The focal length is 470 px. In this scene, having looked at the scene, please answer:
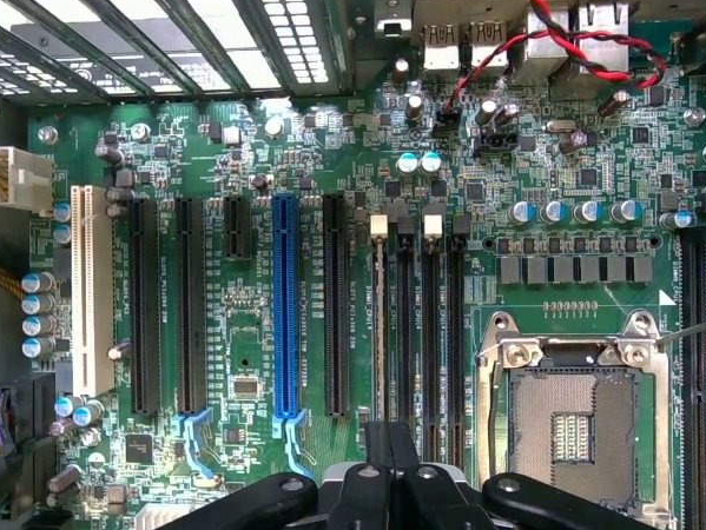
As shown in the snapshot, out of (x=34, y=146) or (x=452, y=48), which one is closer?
(x=452, y=48)

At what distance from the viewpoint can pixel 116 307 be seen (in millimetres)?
199

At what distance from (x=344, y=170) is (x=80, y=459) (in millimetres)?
171

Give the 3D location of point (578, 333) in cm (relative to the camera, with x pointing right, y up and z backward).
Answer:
(9.2, -2.8, -18.9)

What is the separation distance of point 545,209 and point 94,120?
19.5 centimetres

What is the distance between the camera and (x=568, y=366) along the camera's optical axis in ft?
0.617

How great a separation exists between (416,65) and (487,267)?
3.50 inches

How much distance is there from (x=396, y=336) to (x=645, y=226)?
0.111 m

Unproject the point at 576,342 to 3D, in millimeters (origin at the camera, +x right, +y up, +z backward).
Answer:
(91, -31, -187)

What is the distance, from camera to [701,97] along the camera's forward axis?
0.186 m

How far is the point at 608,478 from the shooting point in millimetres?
187

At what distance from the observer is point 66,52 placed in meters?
0.158

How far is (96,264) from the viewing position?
18.9 centimetres

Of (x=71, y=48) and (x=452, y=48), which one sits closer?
(x=71, y=48)

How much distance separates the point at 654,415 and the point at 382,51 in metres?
0.184

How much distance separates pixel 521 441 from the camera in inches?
7.46

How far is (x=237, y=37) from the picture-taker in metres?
0.148

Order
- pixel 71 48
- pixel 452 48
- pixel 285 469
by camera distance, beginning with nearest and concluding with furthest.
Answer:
pixel 71 48 → pixel 452 48 → pixel 285 469

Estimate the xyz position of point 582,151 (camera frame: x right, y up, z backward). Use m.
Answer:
(0.094, 0.047, -0.189)

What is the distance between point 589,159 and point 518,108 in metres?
0.039

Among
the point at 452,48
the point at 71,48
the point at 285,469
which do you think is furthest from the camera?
the point at 285,469

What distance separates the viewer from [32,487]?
187mm
